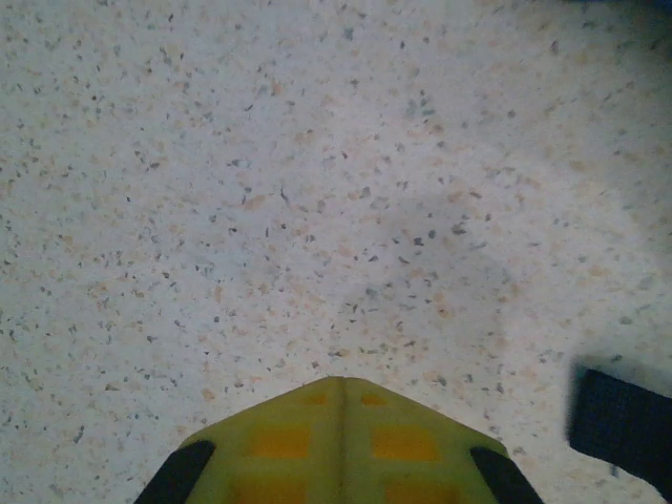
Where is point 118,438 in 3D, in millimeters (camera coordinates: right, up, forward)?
(-81, -70, 151)

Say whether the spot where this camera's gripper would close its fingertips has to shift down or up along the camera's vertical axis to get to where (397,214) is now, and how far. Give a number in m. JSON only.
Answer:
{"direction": "up", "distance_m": 0.046}

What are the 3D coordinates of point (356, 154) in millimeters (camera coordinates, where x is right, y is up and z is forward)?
(6, 30, 128)

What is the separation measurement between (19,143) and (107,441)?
0.384ft

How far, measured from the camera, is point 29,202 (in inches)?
6.01

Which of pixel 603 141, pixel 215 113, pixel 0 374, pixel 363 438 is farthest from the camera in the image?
pixel 0 374

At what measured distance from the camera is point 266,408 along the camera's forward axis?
0.242 feet

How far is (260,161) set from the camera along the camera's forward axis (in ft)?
0.44

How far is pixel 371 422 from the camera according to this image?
7.0 centimetres

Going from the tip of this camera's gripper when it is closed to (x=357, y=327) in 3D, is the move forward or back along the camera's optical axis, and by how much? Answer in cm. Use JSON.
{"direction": "forward", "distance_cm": 3.8}

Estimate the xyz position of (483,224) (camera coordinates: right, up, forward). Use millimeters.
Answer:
(44, 8, 121)

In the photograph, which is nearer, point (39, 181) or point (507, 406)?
point (507, 406)

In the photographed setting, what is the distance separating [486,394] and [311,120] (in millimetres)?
101

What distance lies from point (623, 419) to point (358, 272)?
0.281ft

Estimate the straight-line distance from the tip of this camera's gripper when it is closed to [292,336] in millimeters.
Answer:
45

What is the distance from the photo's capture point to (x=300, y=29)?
0.13 metres

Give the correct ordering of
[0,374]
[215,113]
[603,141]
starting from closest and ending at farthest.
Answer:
[603,141]
[215,113]
[0,374]

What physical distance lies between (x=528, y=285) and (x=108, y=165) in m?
0.15

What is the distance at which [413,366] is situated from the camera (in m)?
0.13

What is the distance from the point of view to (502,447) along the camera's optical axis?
0.06m

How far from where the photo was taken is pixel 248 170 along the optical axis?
0.14 m

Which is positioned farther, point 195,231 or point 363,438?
point 195,231

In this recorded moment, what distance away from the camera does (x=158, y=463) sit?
148 millimetres

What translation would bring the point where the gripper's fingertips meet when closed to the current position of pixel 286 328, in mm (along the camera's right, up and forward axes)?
(-18, 9, 42)

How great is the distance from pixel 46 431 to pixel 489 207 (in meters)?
0.18

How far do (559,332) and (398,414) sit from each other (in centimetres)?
7.2

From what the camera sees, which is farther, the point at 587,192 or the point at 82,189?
the point at 82,189
